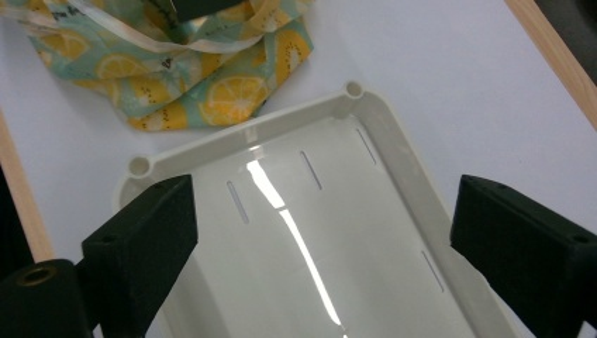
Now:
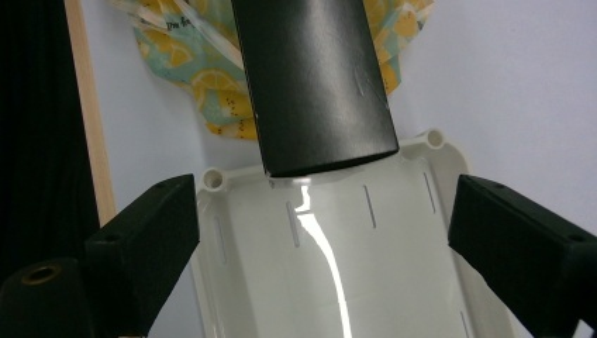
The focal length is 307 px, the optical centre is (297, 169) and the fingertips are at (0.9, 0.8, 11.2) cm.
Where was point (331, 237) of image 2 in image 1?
[279, 205]
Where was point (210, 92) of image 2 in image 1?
[122, 84]
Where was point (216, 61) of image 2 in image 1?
[114, 44]
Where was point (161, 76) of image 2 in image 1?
[66, 78]
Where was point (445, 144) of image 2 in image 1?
[365, 92]
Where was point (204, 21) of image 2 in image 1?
[95, 9]
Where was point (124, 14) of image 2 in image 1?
[15, 23]
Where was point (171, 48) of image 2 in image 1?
[63, 39]
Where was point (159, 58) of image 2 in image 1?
[62, 61]
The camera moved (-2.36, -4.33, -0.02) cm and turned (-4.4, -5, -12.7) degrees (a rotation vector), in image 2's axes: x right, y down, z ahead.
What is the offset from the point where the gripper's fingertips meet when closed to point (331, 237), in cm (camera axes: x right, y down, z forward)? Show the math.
In image 1: (279, 205)
Lens distortion: small
Without the rotation = (279, 205) rotated by (4.4, 5, 12.7) degrees = (301, 180)
Disparity in y = 180 - 237 = -57 px
Pixels from centre = 180 - 169 = 11 px
Depth = (focal length * move down - pixels from centre * move ahead) / disparity = (307 * (-4.33) - 11 * (-0.02)) / (-57) = (-1329.31 - (-0.22)) / (-57) = -1329.09 / (-57) = 23.3 cm
Right of the camera = (x - centre x) * depth / focal length = (331 - 297) * 23.3 / 307 = 2.6 cm
Down from the camera = (y - centre y) * depth / focal length = (237 - 169) * 23.3 / 307 = 5.2 cm
Offset = (right, down, depth) - fingertips = (2.6, 5.2, 23.3) - (0.9, 0.8, 11.2) = (1.7, 4.4, 12.1) cm
Between the fingers? no
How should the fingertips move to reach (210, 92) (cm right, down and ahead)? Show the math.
In image 1: (122, 84)
Lens distortion: small
Without the rotation = (122, 84) rotated by (4.4, 5, 12.7) degrees = (176, 29)
Disparity in y = 29 - 92 = -63 px
Pixels from centre = 29 - 169 = -140 px
Depth = (focal length * move down - pixels from centre * move ahead) / disparity = (307 * (-4.33) - (-140) * (-0.02)) / (-63) = (-1329.31 - 2.8) / (-63) = -1332.11 / (-63) = 21.1 cm
Right of the camera = (x - centre x) * depth / focal length = (210 - 297) * 21.1 / 307 = -6.0 cm
Down from the camera = (y - centre y) * depth / focal length = (92 - 169) * 21.1 / 307 = -5.3 cm
Offset = (right, down, depth) - fingertips = (-6.0, -5.3, 21.1) - (0.9, 0.8, 11.2) = (-6.9, -6.1, 9.9) cm
Between the fingers? no
